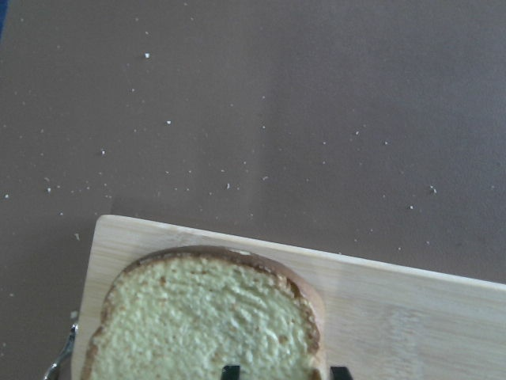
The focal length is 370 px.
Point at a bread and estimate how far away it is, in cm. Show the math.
Pixel: (188, 312)
Opposite edges: (102, 313), (322, 313)
Span in pixels = 322 - 102 = 220 px
Real span: about 10.3 cm
Distance from the camera = focal length * real span / span in pixels = 370 * 10.3 / 220 = 17.3 cm
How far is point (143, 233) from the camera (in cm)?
19.4
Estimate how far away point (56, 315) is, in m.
0.216
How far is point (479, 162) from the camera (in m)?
0.182
